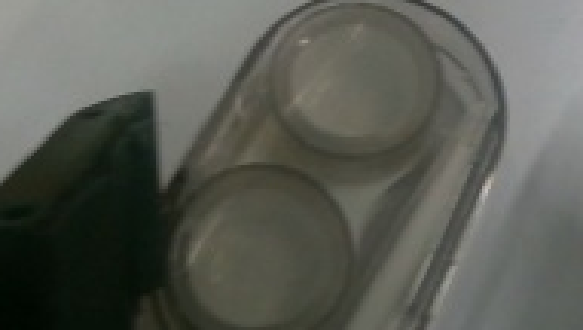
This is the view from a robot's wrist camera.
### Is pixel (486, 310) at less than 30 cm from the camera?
yes

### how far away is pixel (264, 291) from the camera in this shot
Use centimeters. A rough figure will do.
Around 9 cm.

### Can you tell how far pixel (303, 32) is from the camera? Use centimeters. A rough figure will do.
10 cm.

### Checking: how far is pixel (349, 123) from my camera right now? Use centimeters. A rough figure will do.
It's 10 cm away.

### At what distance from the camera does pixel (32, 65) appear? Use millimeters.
I'd estimate 126 mm.

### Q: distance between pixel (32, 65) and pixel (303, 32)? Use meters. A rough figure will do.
I get 0.06 m.

